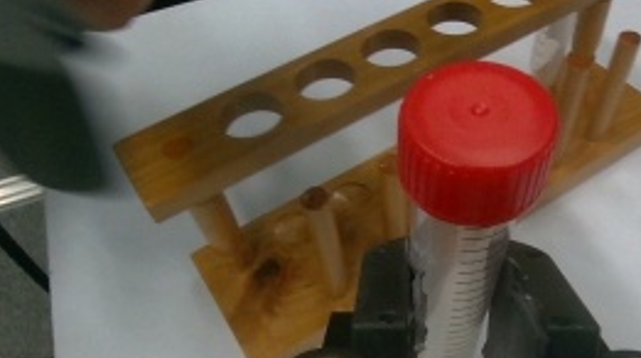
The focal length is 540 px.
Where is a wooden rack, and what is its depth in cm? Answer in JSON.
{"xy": [278, 263], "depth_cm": 23.4}
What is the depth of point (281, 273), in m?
0.231
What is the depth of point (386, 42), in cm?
20.8
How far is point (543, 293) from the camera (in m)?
0.082
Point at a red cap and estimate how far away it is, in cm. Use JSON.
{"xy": [477, 109], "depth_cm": 6.5}
